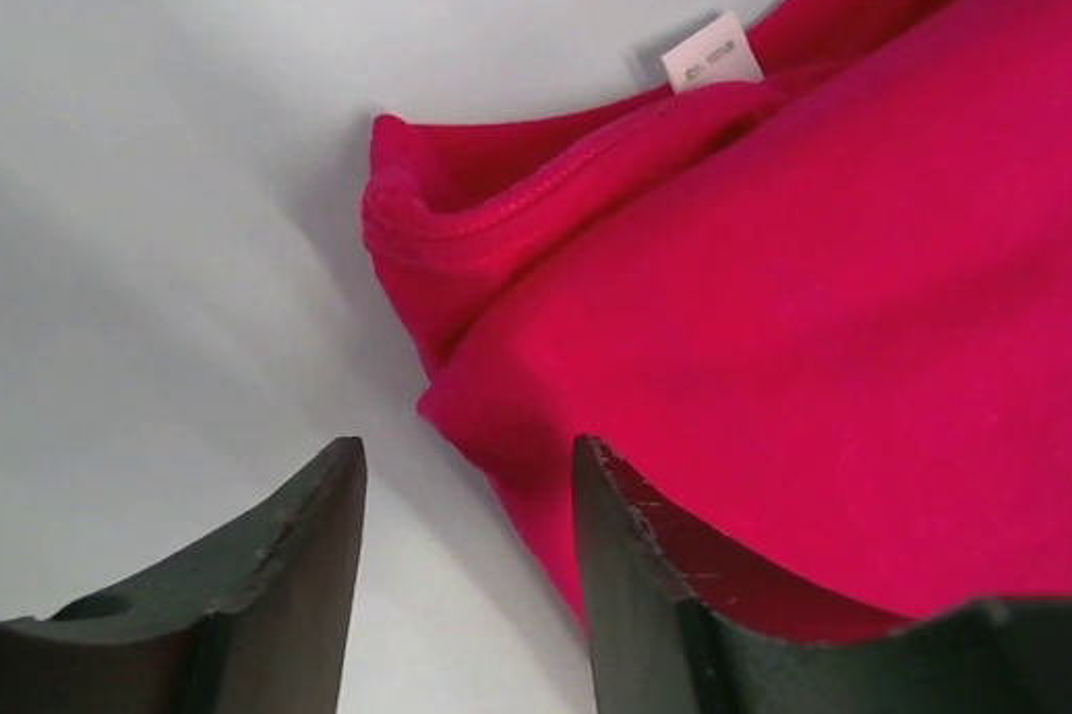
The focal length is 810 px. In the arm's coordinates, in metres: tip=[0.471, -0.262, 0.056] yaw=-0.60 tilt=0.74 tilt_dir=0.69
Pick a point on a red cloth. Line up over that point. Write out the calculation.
Red cloth: pixel (799, 336)
Where the gripper would land: (446, 436)
Gap right in the picture ≈ 0.078 m
Gap up in the picture ≈ 0.018 m
Picture right, in the arm's axes = (cos(yaw), sin(yaw)) = (cos(-0.60), sin(-0.60)) = (0.825, -0.565)
Picture up, in the arm's axes = (-sin(yaw), cos(yaw)) = (0.565, 0.825)
Move = gap right × picture right + gap up × picture up = 0.078 × (0.825, -0.565) + 0.018 × (0.565, 0.825) = (0.075, -0.029) m
New position = tip + move = (0.471, -0.262) + (0.075, -0.029) = (0.546, -0.291) m
Length of the move = √(0.075² + (-0.029)²) = 0.080 m
Already lined up (within 0.02 m)? 0.080 ≥ 0.02, so no
